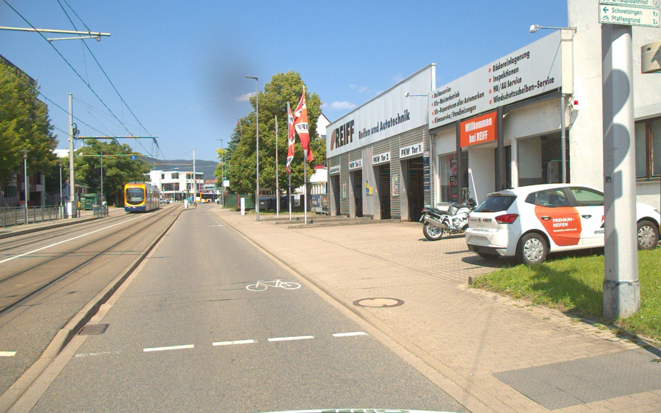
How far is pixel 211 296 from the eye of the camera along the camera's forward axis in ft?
29.3

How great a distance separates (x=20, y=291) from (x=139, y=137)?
41.0 m

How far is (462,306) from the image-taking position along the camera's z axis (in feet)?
24.4

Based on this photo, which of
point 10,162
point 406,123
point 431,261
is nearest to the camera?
point 431,261

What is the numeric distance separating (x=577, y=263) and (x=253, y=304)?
5.15 meters

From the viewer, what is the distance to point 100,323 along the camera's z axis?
7.29 m

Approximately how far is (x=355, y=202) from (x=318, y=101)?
54.3ft

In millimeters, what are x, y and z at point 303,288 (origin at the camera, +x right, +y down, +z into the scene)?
(-562, 1419, 9729)

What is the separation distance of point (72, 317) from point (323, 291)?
386 cm

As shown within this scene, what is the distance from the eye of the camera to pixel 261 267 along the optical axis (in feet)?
42.3

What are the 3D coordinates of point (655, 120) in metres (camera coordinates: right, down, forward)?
(7.59, -1.88, 13.21)

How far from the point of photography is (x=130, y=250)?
16.7 meters

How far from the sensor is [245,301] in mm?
8528

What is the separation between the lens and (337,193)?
43.5 meters

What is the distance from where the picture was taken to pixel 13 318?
7.04 meters

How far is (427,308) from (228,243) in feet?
43.8

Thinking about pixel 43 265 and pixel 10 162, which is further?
pixel 10 162

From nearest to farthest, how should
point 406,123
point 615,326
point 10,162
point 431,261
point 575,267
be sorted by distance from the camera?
1. point 615,326
2. point 575,267
3. point 431,261
4. point 406,123
5. point 10,162

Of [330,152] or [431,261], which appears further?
[330,152]

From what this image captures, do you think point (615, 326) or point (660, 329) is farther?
point (615, 326)

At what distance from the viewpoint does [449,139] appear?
23155 mm

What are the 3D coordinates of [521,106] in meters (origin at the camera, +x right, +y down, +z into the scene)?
(5.87, -2.92, 17.62)

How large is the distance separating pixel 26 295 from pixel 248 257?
21.5 feet
